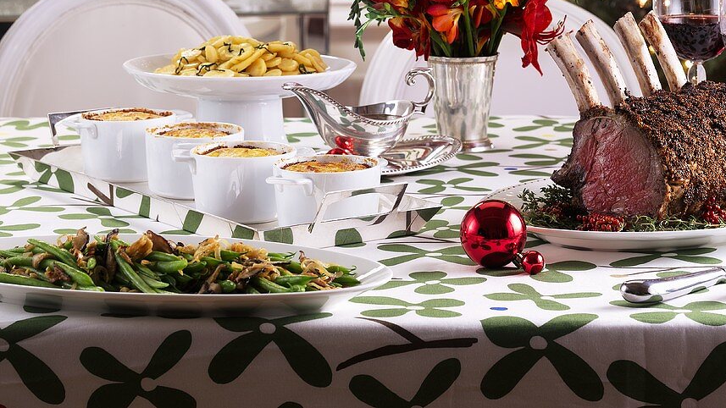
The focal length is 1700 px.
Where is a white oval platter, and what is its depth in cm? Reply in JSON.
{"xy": [684, 238], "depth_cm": 145.1}
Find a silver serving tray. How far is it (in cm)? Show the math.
Pixel: (203, 223)
Endpoints: (9, 153), (419, 228)
Size in pixels = sqrt((419 - 9)^2 + (228 - 153)^2) = 417 px
Actual size: about 38.1 cm
Depth = focal length * actual size / size in pixels = 1700 * 38.1 / 417 = 155.3 cm
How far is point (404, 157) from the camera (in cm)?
183.5
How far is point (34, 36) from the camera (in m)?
2.414
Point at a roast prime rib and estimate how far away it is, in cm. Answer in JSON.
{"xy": [662, 132], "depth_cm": 150.1}
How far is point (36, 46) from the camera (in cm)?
242.5
